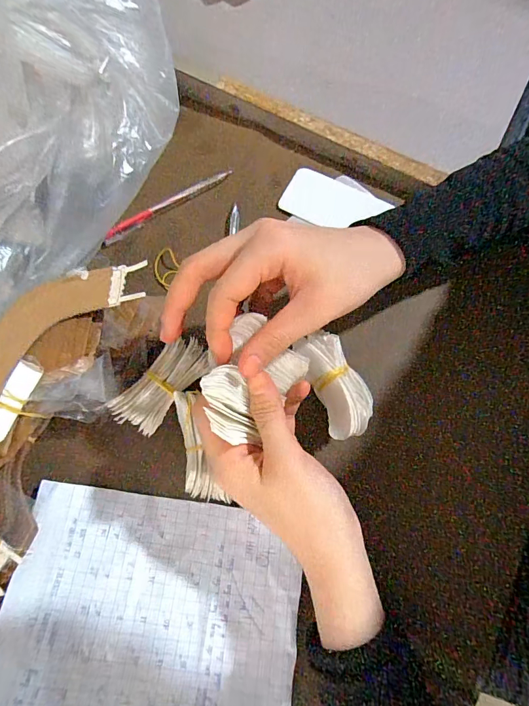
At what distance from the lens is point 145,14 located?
0.937 ft

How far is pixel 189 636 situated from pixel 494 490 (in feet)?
0.926

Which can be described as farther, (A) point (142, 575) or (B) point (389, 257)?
(A) point (142, 575)

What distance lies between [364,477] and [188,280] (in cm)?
27.2

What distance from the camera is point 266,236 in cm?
21.4

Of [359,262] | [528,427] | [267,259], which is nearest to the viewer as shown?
[267,259]

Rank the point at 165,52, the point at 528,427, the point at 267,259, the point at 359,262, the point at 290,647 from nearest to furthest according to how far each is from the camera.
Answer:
1. the point at 267,259
2. the point at 359,262
3. the point at 290,647
4. the point at 165,52
5. the point at 528,427

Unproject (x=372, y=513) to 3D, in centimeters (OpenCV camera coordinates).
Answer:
(10.2, 15.3, 37.3)

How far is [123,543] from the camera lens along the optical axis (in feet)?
0.936

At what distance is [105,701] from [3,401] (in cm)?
20.3

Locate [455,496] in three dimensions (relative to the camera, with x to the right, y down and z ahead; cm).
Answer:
(17.7, 13.3, 36.4)

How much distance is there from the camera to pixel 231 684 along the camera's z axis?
258 millimetres

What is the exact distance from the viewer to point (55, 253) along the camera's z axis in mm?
294

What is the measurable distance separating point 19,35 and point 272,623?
0.406 m

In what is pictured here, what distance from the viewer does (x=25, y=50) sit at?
0.238 meters

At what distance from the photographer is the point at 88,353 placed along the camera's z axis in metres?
0.274

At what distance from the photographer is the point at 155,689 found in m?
0.258

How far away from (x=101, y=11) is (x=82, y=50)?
0.035 metres

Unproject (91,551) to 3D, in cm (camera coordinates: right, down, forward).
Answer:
(-12.4, 14.3, 28.3)

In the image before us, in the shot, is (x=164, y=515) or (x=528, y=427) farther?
(x=528, y=427)

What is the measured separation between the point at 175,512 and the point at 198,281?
0.176m

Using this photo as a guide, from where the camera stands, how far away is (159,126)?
12.10 inches

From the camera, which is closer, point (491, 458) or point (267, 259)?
point (267, 259)
